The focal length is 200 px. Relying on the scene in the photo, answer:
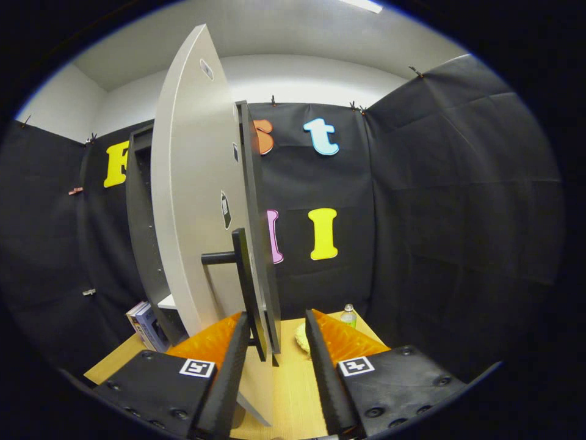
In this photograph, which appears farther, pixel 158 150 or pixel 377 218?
pixel 377 218

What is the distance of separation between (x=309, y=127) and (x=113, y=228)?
1.13 m

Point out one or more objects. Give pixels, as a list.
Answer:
- small clear bottle (348, 315)
- shoe cabinet (145, 232)
- black bar handle (245, 269)

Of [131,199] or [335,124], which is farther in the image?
[335,124]

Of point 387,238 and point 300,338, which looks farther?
point 387,238

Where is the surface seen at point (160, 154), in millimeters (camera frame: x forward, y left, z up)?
(102, 87, 51)

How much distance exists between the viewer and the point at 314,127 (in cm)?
84.3

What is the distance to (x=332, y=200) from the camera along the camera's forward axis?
883 millimetres

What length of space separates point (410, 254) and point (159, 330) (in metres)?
1.04

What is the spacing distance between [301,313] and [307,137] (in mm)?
992

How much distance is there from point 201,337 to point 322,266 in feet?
2.77

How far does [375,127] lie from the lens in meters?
0.82

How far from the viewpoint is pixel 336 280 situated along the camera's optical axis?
0.91 meters

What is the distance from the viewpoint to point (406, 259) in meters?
0.74

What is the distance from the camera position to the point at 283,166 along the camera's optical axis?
840 mm

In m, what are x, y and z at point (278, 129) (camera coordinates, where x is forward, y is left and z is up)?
(0.824, 0.060, 0.480)

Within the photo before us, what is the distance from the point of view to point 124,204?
68.2 cm

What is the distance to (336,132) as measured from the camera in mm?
866
